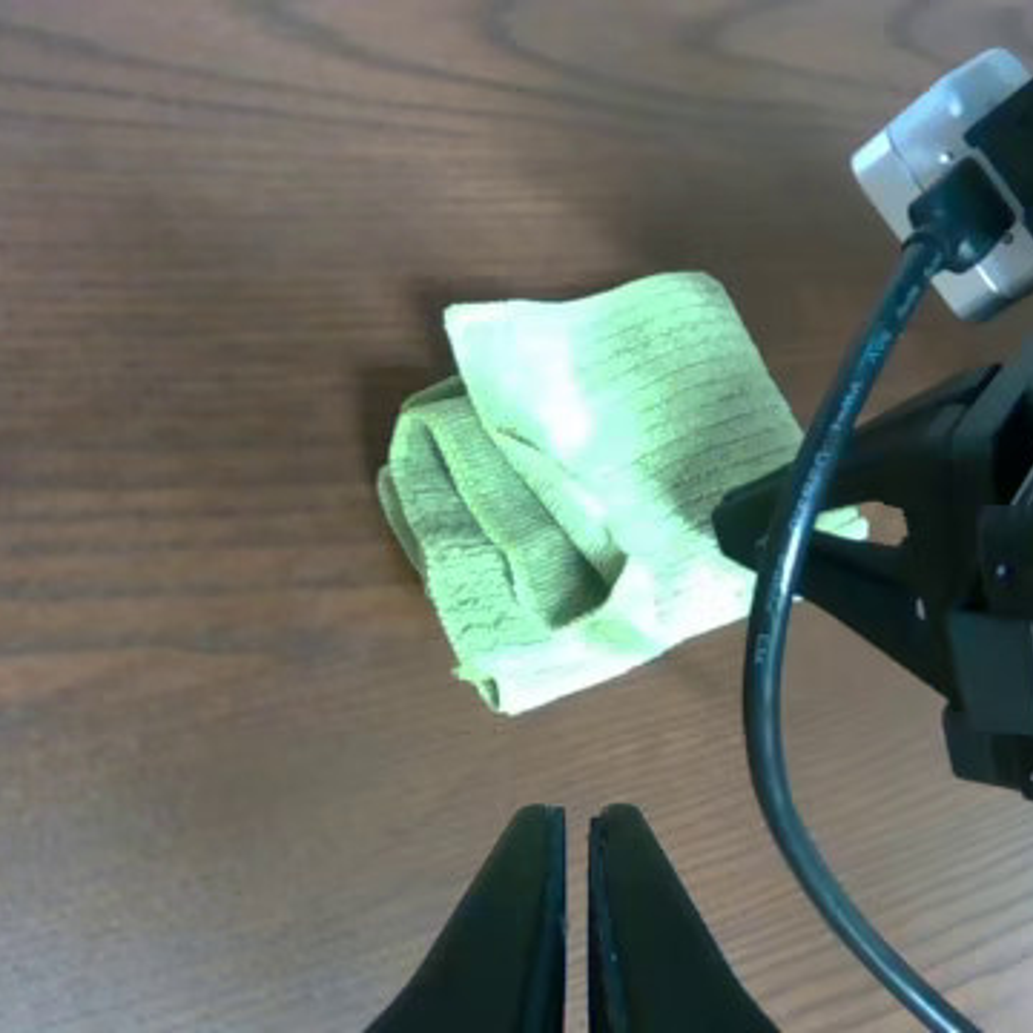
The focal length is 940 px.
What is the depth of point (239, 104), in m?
0.333
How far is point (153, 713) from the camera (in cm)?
26.3
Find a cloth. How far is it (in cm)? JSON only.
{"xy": [609, 414], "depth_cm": 30.2}
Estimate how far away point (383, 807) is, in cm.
27.9
